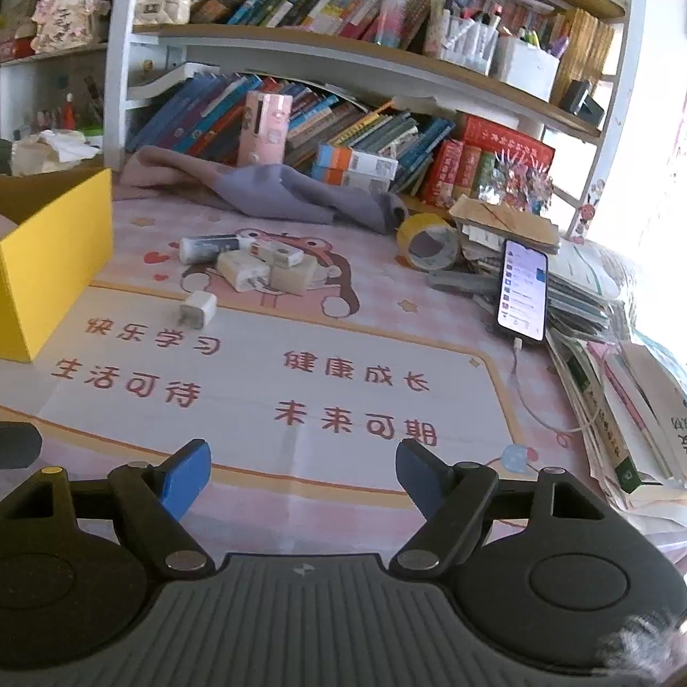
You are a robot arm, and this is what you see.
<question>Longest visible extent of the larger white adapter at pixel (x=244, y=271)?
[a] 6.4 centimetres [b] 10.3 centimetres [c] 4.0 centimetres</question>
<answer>a</answer>
